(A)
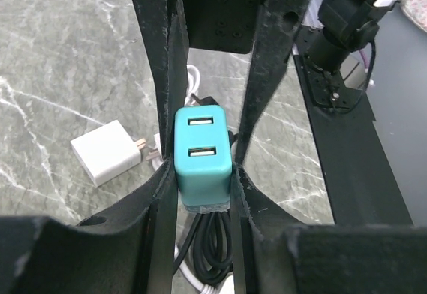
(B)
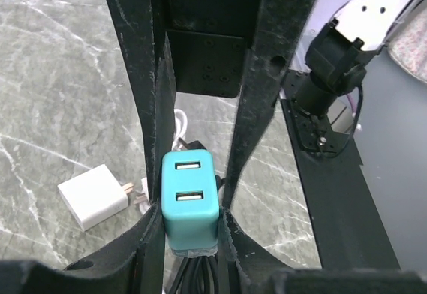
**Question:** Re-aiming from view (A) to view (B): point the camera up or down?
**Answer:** up

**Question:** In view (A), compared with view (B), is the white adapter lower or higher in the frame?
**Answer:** higher

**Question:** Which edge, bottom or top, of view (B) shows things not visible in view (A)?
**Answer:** top

